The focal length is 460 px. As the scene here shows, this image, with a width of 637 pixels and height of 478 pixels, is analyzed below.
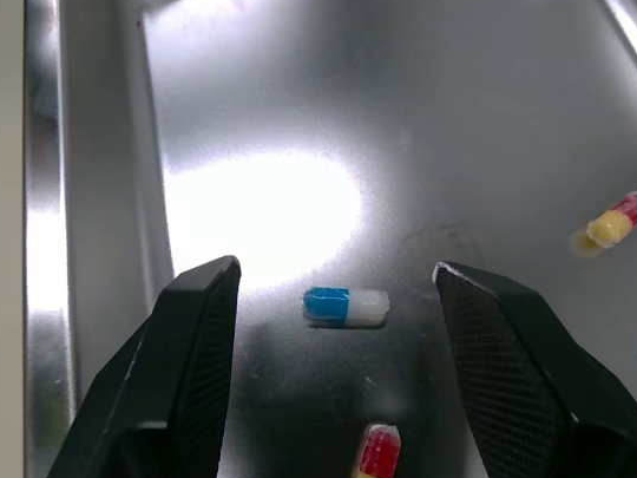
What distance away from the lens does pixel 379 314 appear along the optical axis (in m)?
0.121

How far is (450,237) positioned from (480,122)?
42 mm

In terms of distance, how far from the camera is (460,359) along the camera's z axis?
99mm

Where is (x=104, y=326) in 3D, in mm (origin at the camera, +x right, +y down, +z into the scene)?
(-51, 21, 106)

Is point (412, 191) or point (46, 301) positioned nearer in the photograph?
point (46, 301)

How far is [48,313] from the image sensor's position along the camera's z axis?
9.9 cm

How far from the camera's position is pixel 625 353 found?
0.119 metres

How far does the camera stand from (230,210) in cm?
13.1

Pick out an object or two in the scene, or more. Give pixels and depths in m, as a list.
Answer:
- blue-white capsule [347, 306]: 0.119 m
- red-yellow capsule [372, 476]: 0.103 m

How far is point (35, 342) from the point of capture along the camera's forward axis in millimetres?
96

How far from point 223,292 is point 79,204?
0.163ft

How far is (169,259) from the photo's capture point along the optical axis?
12.5 cm

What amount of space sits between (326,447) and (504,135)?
105mm

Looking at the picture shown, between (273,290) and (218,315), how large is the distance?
0.126ft

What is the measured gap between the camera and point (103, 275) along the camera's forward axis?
112 millimetres

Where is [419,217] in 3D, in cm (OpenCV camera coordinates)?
(2.9, -0.6, 13.2)

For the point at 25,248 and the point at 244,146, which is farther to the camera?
the point at 244,146

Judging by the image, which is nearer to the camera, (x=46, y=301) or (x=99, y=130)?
(x=46, y=301)
